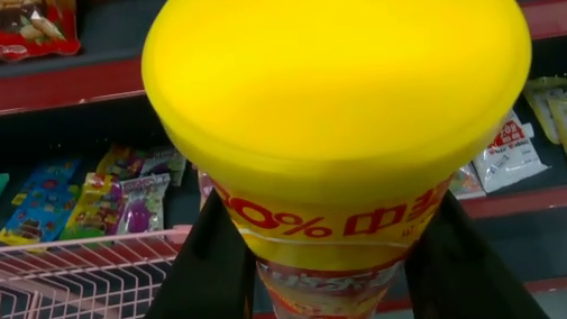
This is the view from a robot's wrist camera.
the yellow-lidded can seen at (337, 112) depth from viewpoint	52mm
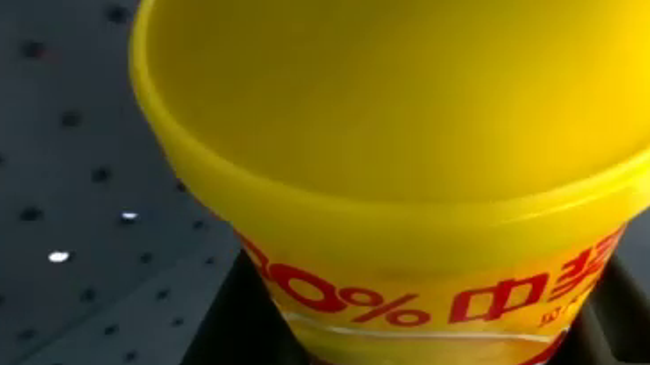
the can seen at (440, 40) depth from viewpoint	60mm
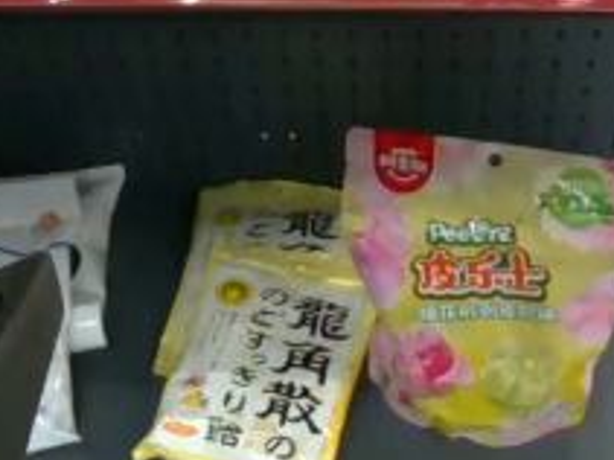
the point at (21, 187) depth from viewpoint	735mm
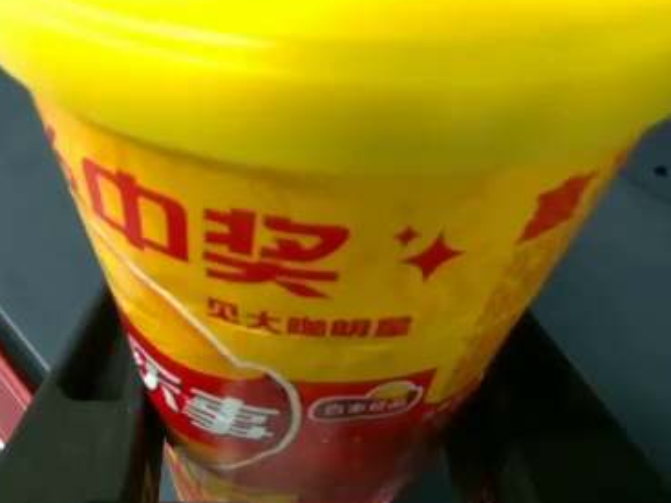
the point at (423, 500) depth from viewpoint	223mm
